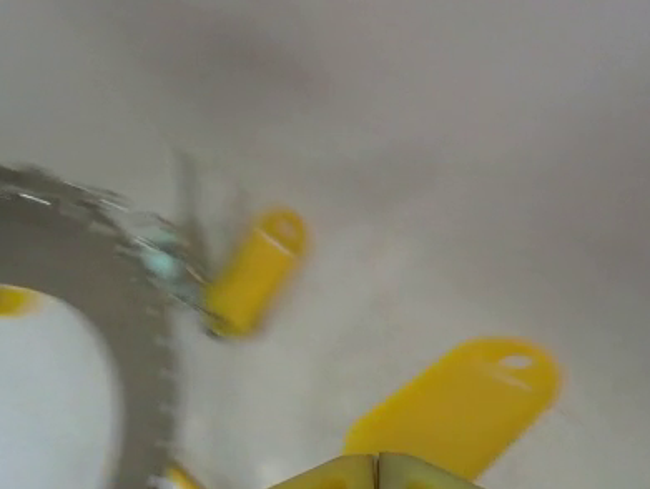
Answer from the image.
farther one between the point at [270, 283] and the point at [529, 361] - The point at [270, 283]
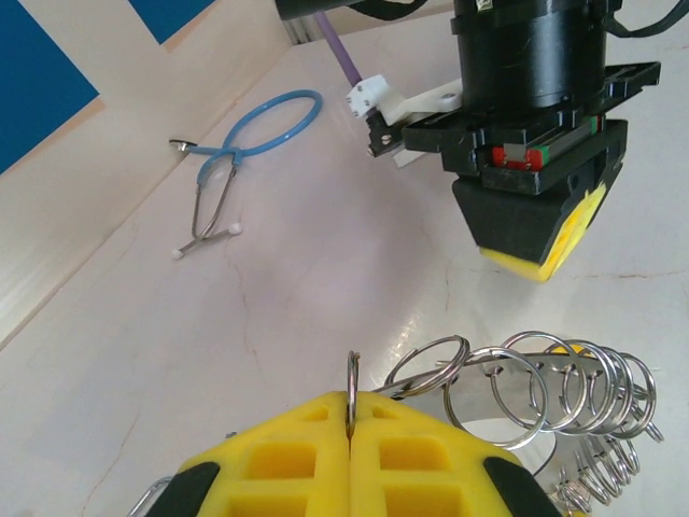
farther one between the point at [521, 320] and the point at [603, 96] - The point at [521, 320]
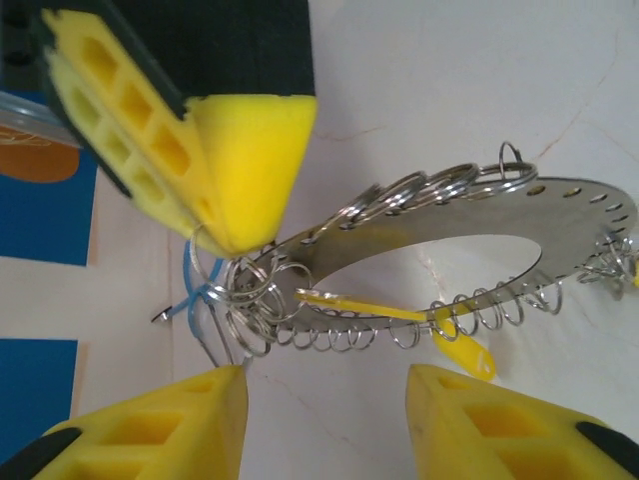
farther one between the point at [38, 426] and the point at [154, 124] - The point at [38, 426]
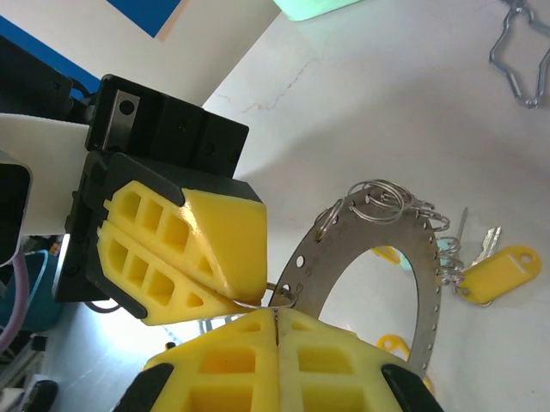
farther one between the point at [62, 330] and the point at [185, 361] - The point at [62, 330]
